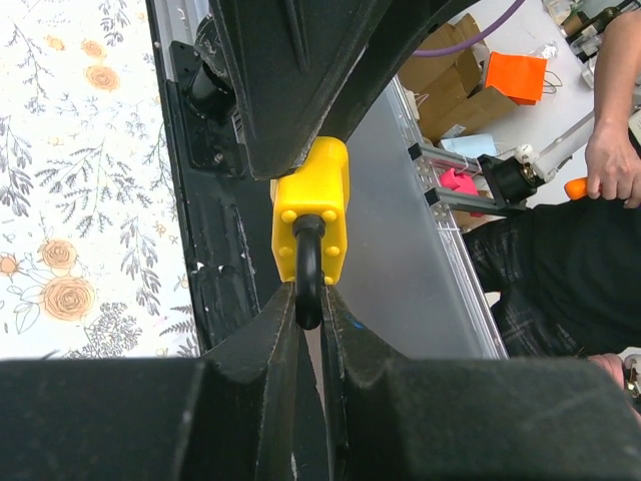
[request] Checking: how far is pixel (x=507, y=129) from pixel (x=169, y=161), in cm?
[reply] ~214 cm
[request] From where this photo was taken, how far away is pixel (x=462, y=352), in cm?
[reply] Close to 66 cm.
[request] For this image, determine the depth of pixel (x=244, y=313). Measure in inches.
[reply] Somewhere near 17 in.
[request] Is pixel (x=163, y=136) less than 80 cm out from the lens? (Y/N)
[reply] Y
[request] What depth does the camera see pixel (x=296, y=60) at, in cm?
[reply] Looks like 12 cm.
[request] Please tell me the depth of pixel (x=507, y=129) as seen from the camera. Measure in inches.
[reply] Approximately 84 in.
